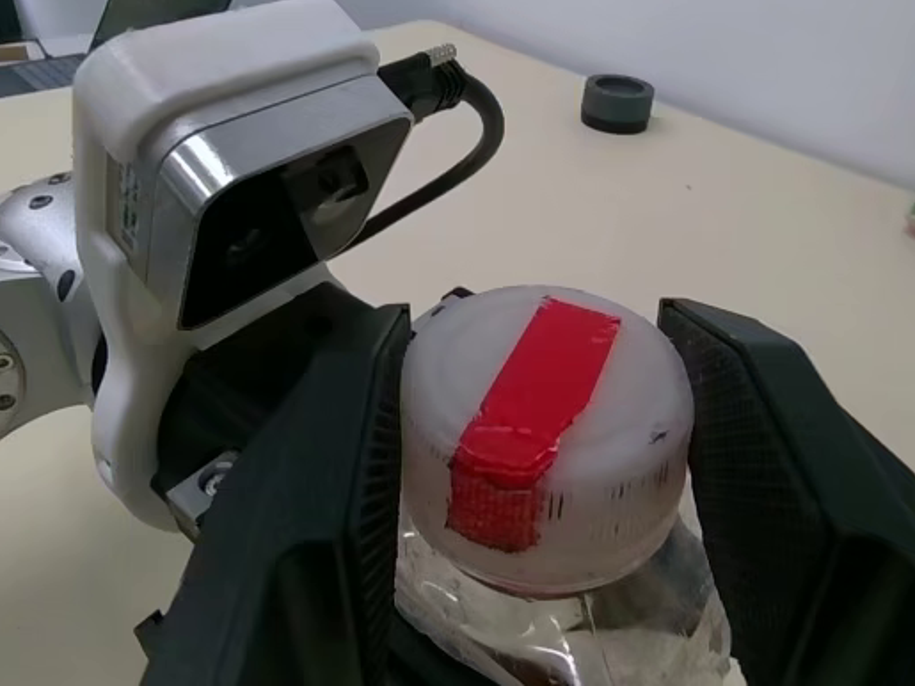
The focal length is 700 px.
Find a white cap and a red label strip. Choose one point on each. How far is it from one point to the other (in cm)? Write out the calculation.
White cap: at (574, 526), depth ≈ 7.9 cm
Red label strip: at (548, 379), depth ≈ 8.7 cm
Gap across the image ≈ 1.5 cm
Depth gap = 8.7 - 7.9 = 0.8 cm
Total distance = sqrt(gap across the image^2 + depth gap^2) = sqrt(1.5^2 + 0.8^2) = 1.7 cm
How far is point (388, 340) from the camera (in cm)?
8.5
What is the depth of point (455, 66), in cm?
15.6
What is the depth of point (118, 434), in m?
0.145
